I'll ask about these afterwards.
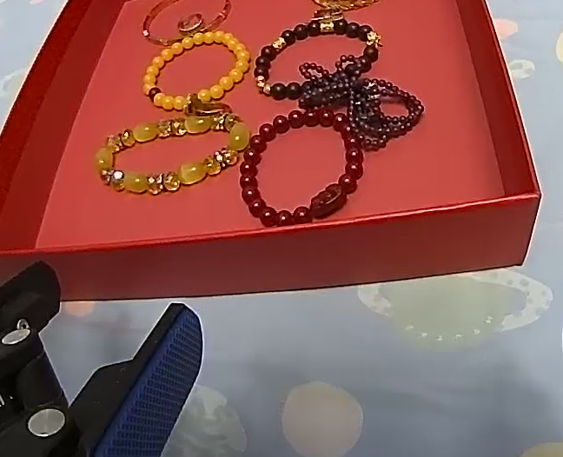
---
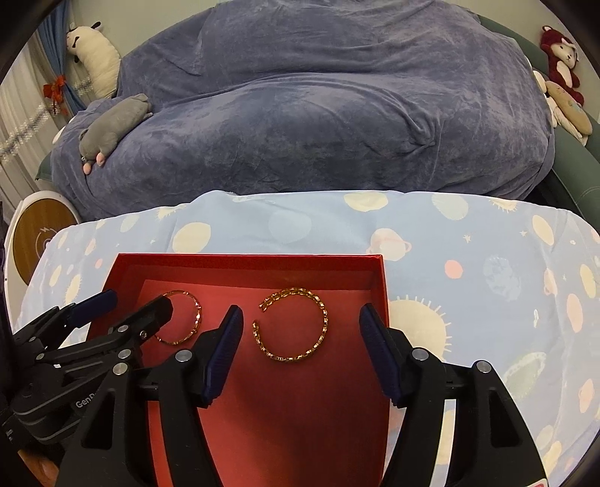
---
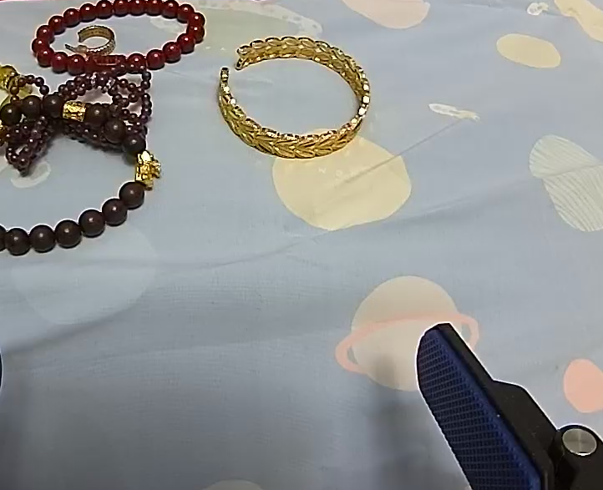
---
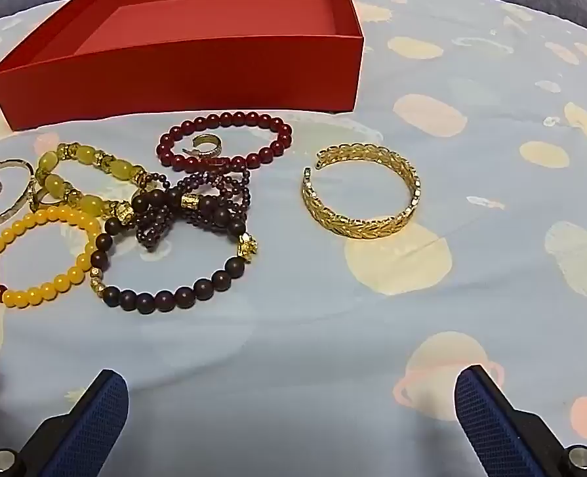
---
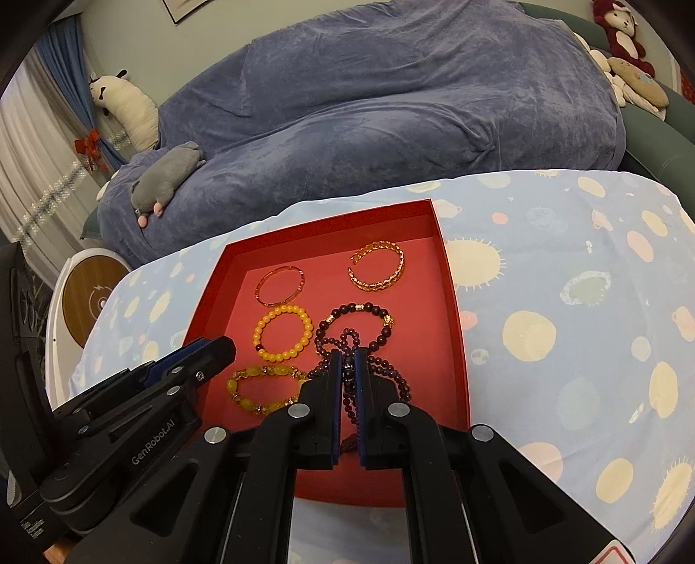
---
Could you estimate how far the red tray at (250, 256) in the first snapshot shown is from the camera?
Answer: 18.9 centimeters.
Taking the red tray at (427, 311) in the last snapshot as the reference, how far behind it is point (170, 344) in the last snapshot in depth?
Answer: 8.3 centimeters.
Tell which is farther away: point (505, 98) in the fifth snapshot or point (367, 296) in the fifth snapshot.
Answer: Point (505, 98) in the fifth snapshot.
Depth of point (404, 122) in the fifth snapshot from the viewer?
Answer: 63.9 centimeters.
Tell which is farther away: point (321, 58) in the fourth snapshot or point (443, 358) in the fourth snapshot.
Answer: Point (321, 58) in the fourth snapshot.
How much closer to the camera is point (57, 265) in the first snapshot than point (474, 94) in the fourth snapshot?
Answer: 5.3 centimeters.
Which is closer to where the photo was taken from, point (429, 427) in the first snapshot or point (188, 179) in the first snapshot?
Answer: Point (429, 427) in the first snapshot.
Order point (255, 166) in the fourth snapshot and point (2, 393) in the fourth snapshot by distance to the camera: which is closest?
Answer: Point (2, 393) in the fourth snapshot.
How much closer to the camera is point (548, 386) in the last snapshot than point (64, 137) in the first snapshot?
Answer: 15.3 centimeters.
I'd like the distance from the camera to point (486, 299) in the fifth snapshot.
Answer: 20.9 centimeters.
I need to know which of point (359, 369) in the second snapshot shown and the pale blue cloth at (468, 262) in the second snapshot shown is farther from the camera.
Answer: The pale blue cloth at (468, 262) in the second snapshot shown.
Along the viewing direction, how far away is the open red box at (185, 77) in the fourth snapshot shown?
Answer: 21.4 centimeters.
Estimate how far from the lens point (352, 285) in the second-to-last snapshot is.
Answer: 16.1 centimeters.
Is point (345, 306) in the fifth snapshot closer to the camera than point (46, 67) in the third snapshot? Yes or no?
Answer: No.
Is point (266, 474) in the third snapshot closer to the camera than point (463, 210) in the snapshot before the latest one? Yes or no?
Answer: Yes.
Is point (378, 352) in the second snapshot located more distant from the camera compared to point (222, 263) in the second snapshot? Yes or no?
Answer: No.
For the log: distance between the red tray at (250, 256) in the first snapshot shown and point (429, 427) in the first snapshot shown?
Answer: 8.7 centimeters.
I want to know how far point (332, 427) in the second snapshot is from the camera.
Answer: 12.4 centimeters.
